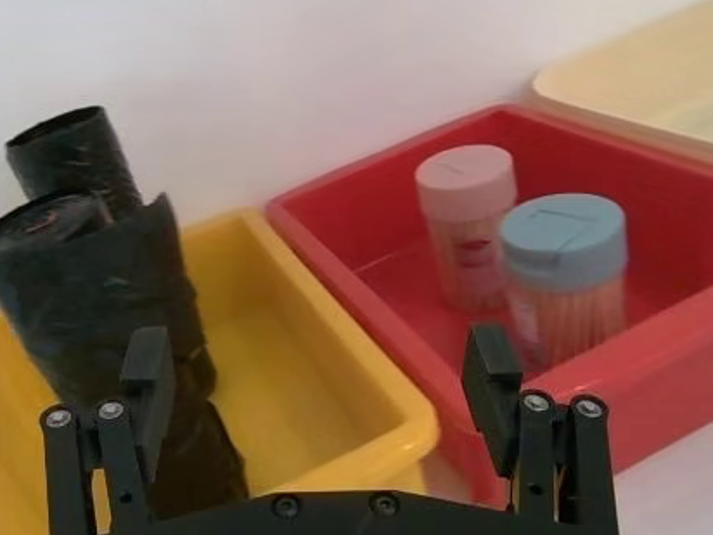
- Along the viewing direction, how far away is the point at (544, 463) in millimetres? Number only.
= 146
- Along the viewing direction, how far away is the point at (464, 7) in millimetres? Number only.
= 453
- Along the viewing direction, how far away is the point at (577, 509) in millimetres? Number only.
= 138
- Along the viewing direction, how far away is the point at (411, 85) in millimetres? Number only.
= 452
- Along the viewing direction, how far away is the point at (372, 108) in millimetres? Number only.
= 444
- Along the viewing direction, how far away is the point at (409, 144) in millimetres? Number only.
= 456
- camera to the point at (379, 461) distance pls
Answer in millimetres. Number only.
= 225
